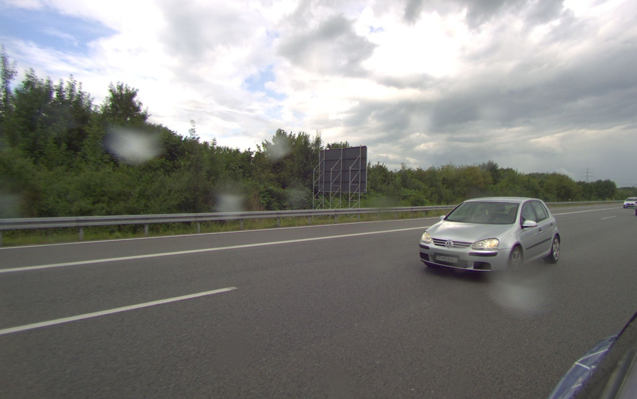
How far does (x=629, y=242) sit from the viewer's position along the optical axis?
11.2 m

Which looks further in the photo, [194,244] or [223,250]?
[194,244]

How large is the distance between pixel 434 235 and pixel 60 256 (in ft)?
27.9

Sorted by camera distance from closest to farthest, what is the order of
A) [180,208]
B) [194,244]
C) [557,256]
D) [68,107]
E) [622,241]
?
[557,256], [194,244], [622,241], [180,208], [68,107]

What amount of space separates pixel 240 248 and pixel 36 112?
68.8 feet

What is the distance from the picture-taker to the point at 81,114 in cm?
2278

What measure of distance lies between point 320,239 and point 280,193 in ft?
67.2

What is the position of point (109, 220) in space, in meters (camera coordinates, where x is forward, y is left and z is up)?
(11.73, 7.27, -0.71)

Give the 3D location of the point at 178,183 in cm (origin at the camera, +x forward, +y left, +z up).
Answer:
(1532, 638, 70)

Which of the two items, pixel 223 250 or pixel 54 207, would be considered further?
pixel 54 207

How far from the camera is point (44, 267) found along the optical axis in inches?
263

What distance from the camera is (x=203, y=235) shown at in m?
12.1

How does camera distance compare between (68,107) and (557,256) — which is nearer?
(557,256)

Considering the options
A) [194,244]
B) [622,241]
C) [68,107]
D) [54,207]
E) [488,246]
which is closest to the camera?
[488,246]

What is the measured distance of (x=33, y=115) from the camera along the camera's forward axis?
20.7m

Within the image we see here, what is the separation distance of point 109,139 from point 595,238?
2787cm

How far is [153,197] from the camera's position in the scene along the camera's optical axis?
1431cm

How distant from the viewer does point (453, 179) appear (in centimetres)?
5807

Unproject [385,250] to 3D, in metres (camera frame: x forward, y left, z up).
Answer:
(9.33, -1.83, -1.33)

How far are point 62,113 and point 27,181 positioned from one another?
38.6ft

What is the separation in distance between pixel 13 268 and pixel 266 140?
4107 centimetres

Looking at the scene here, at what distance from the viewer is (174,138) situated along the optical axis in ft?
83.6

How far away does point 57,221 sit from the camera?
10.8 m
